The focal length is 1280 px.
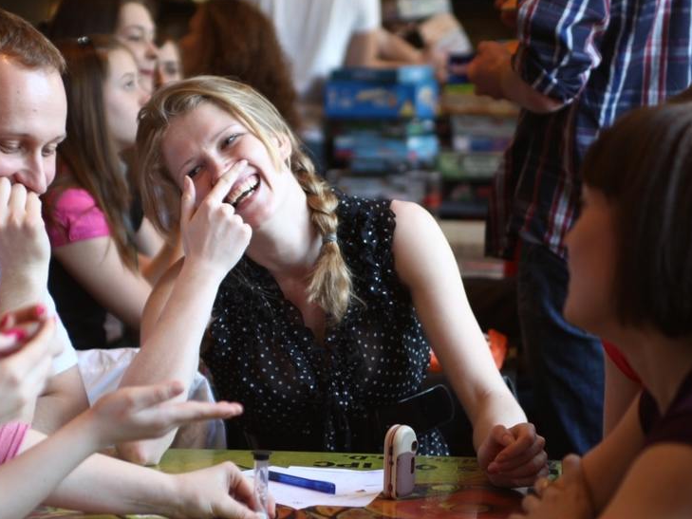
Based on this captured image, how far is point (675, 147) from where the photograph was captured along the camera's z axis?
122cm

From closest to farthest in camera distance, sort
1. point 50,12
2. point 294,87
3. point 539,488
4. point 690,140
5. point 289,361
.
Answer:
1. point 690,140
2. point 539,488
3. point 289,361
4. point 294,87
5. point 50,12

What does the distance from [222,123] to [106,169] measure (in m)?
0.90

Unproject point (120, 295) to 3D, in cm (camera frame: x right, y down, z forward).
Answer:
(-54, 9, 300)

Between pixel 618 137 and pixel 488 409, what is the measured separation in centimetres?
85

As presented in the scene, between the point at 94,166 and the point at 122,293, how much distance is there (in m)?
0.32

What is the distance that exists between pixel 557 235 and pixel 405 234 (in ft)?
2.23

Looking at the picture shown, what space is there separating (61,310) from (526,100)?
121 centimetres

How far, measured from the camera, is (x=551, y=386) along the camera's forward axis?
9.47ft

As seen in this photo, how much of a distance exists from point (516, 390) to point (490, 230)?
1.39ft

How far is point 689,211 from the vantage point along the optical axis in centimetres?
120

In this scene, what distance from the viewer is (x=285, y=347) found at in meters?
2.30

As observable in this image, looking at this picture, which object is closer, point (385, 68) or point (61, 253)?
point (61, 253)

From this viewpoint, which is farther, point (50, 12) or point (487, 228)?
point (50, 12)

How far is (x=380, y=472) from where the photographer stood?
186 centimetres

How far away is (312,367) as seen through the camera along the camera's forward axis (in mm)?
2292

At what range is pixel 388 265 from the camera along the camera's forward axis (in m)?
2.30

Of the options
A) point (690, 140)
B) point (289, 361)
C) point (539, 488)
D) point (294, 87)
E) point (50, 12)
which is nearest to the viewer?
point (690, 140)

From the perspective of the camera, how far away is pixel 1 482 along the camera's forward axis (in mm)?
1414

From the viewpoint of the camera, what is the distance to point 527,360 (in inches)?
119

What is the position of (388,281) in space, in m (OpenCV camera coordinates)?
(0.08, 0.04, 2.30)

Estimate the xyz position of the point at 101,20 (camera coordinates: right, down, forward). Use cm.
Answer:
(-77, -75, 402)

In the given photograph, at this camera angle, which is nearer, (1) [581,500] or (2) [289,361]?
(1) [581,500]
